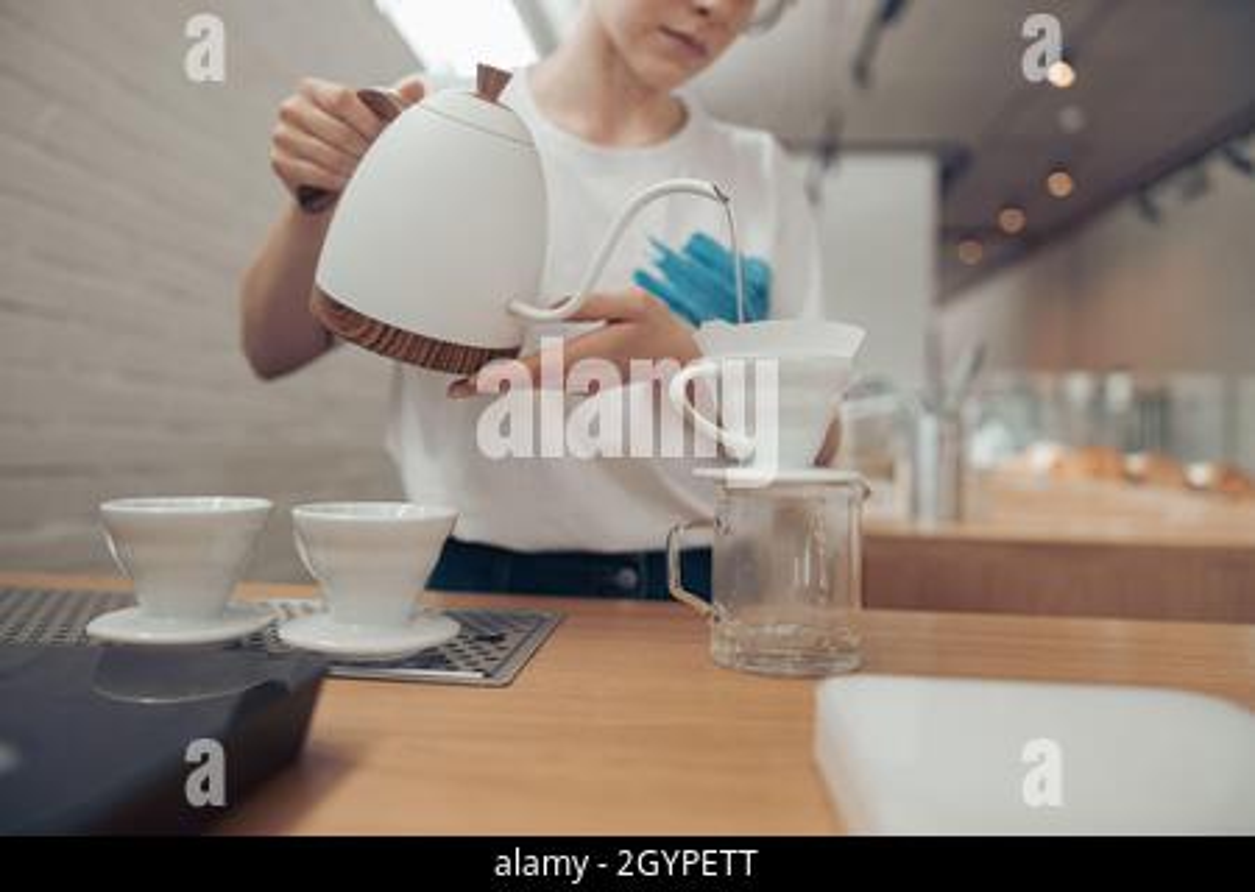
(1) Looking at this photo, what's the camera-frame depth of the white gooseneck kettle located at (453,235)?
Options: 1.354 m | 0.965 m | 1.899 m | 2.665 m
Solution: 0.965 m
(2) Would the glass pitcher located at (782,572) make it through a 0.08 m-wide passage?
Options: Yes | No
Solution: No
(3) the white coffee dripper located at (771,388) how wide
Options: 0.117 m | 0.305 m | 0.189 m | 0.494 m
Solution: 0.117 m
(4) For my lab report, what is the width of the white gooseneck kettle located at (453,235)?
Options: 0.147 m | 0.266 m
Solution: 0.266 m
